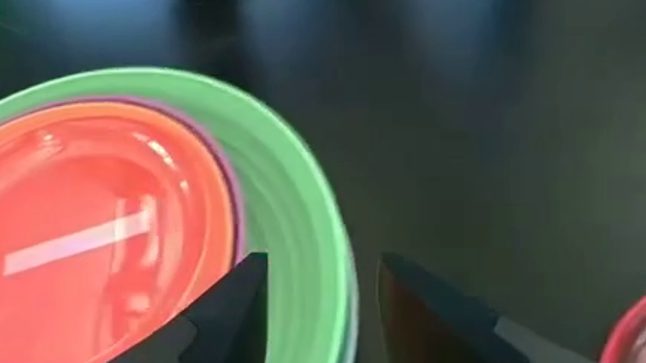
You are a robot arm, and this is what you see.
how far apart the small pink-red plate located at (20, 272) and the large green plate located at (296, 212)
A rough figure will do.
Approximately 142 mm.
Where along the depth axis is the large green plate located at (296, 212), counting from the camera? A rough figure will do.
Approximately 223 mm.
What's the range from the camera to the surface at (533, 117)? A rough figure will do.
Approximately 296 mm.
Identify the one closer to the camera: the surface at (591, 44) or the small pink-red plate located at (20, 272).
The small pink-red plate located at (20, 272).
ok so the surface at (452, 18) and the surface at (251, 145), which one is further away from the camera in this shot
The surface at (452, 18).
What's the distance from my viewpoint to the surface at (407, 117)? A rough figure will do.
Approximately 303 mm.
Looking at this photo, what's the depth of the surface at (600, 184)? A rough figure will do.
Approximately 268 mm.
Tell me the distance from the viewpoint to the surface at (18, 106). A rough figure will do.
Approximately 255 mm.
